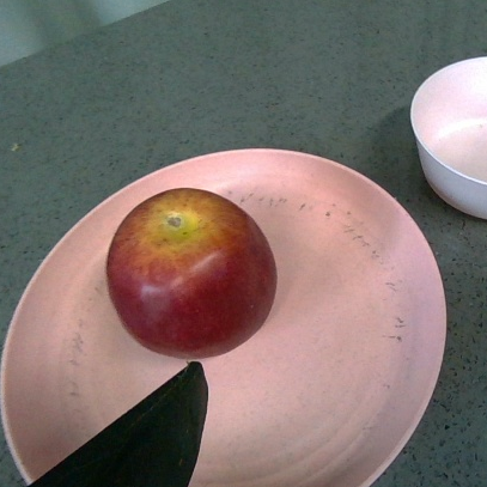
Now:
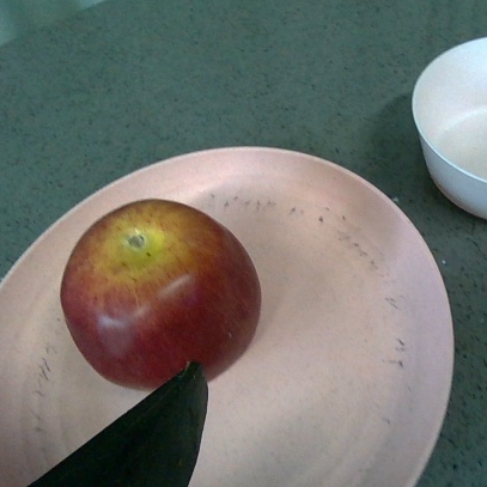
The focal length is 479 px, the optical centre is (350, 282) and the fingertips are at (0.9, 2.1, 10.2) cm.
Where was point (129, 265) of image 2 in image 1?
[170, 241]
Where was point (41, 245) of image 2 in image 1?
[76, 232]
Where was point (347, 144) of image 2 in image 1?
[351, 150]
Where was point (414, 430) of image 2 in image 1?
[411, 394]
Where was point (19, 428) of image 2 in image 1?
[57, 393]
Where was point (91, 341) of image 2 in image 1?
[133, 307]
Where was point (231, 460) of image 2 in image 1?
[249, 420]
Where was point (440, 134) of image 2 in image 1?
[435, 141]
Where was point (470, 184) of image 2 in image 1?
[462, 184]
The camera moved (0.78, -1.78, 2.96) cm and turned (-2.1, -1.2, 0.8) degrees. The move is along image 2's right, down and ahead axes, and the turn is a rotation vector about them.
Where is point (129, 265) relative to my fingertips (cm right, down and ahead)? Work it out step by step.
Match in image 1: (170, 241)
Lens distortion: small
Corrected for the turn = (170, 241) rotated by (2.1, 1.2, -0.8) degrees = (180, 226)
Parallax in x = 180 − 129 = 51 px
Pixels from centre = 180 − 350 = -170 px
Depth = (focal length × move right − pixels from centre × move ahead) ÷ parallax = (479 × 0.78 − (-170) × 2.96) ÷ 51 = (373.62 − (-503.2)) ÷ 51 = 876.82 ÷ 51 = 17.2 cm
Right of the camera = (x − centre x) × depth ÷ focal length = (129 − 350) × 17.2 ÷ 479 = -7.9 cm
Down from the camera = (y − centre y) × depth ÷ focal length = (265 − 282) × 17.2 ÷ 479 = -0.6 cm
From the fingertips = (right, down, depth) − fingertips = (-7.9, -0.6, 17.2) − (0.9, 2.1, 10.2) = (-8.8, -2.7, 7.0) cm
Would the fingertips close on that exact spot? no
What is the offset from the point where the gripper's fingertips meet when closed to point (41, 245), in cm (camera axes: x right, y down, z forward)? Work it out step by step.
Match in image 1: (76, 232)
Lens distortion: small
Corrected for the turn = (76, 232) rotated by (2.1, 1.2, -0.8) degrees = (87, 219)
Parallax in x = 87 − 41 = 46 px
Pixels from centre = 87 − 350 = -263 px
Depth = (focal length × move right − pixels from centre × move ahead) ÷ parallax = (479 × 0.78 − (-263) × 2.96) ÷ 46 = (373.62 − (-778.48)) ÷ 46 = 1152.1 ÷ 46 = 25.0 cm
Right of the camera ≈ -16.3 cm
Down from the camera ≈ -1.9 cm
From the fingertips = (right, down, depth) − fingertips = (-16.3, -1.9, 25.0) − (0.9, 2.1, 10.2) = (-17.2, -4.0, 14.8) cm
Would the fingertips close on that exact spot? no
